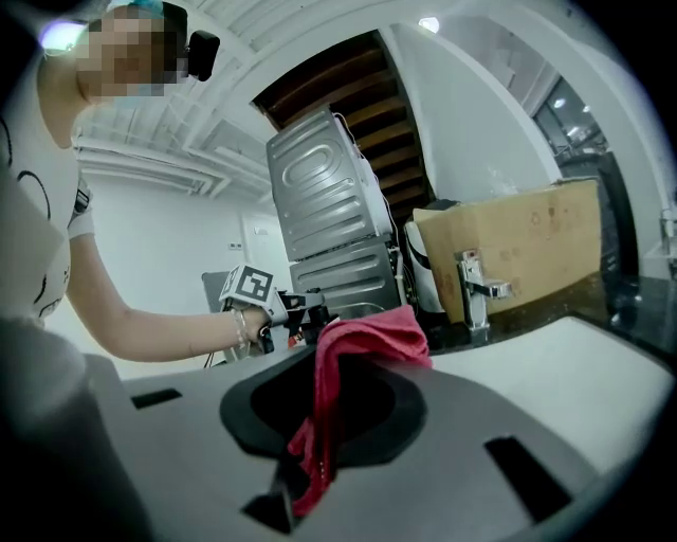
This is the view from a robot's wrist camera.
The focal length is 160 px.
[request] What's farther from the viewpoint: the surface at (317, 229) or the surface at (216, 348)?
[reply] surface at (317, 229)
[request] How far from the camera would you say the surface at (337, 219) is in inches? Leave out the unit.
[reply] 27.2
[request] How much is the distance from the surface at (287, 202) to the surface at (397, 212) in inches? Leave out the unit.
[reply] 74.8
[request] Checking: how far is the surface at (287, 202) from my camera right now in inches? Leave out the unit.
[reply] 31.5
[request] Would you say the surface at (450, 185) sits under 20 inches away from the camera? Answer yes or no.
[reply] no
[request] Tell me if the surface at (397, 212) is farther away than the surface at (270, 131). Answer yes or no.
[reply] yes
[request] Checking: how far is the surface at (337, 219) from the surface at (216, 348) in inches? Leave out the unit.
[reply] 25.0
